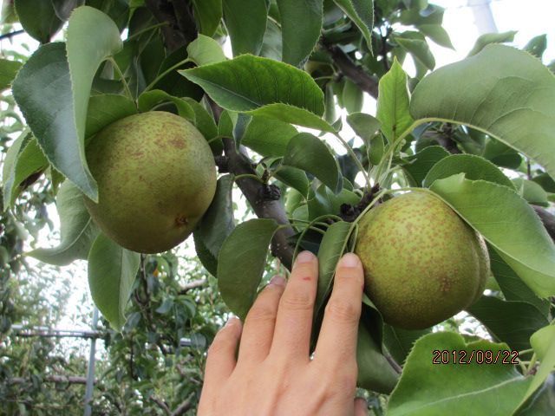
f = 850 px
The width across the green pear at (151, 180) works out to 9.0 cm.
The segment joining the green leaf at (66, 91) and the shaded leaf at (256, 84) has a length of 11.6 cm.
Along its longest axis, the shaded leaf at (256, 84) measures 9.0 cm.
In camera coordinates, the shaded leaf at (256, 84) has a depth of 53.0 cm.
